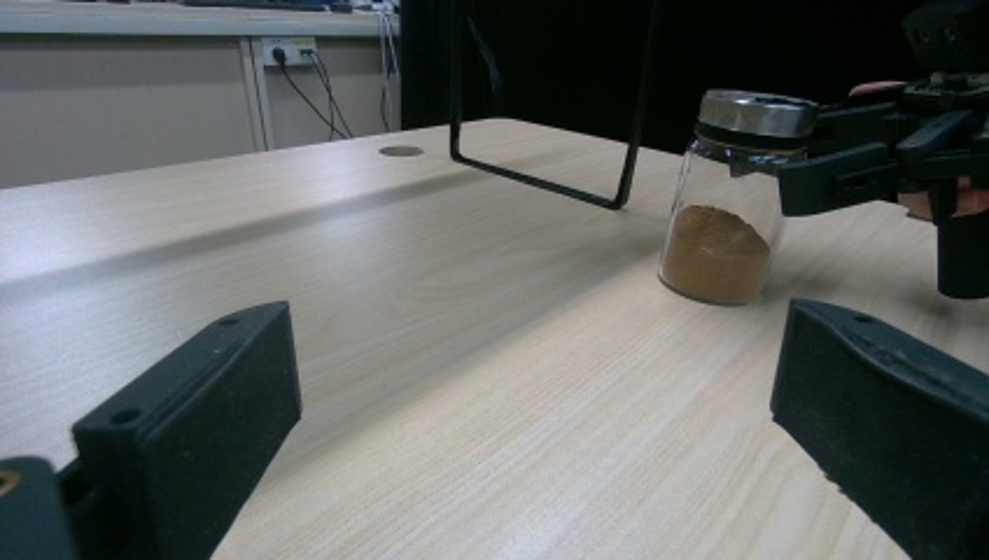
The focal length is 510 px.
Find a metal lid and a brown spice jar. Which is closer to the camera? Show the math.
Metal lid: pixel (773, 115), depth: about 23.6 cm
Brown spice jar: pixel (714, 262), depth: about 27.4 cm
Compare the depths: 23.6 < 27.4
Answer: metal lid
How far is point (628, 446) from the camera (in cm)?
18.6
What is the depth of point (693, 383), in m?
0.220
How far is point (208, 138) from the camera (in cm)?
148.8
